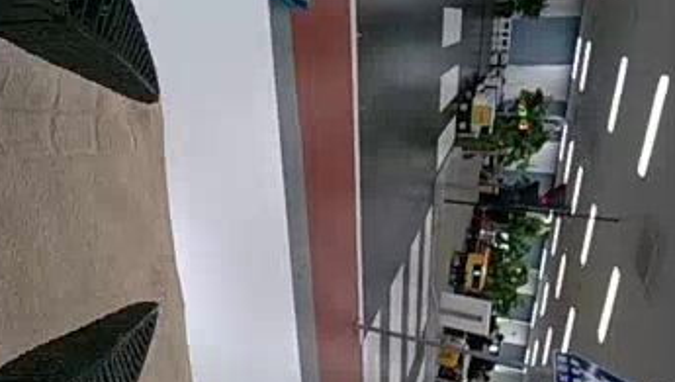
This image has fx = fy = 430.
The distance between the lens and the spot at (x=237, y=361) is 1.6 ft.
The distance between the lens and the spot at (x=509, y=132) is 29.1 ft.
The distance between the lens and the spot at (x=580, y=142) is 35.3 ft.
